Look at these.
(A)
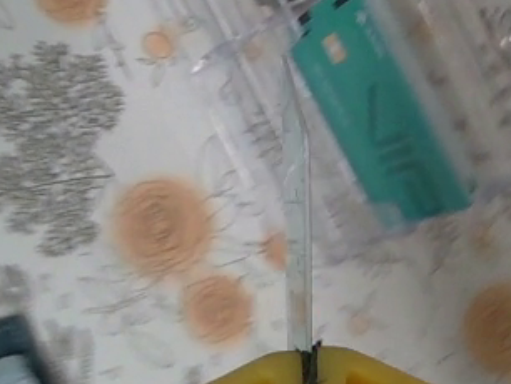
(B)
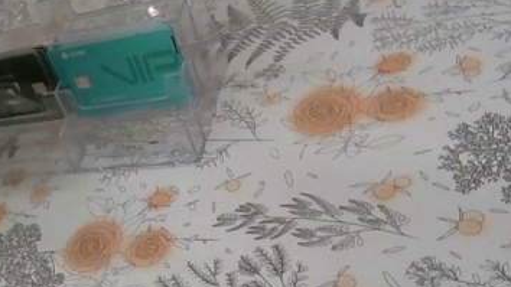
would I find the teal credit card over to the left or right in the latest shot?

left

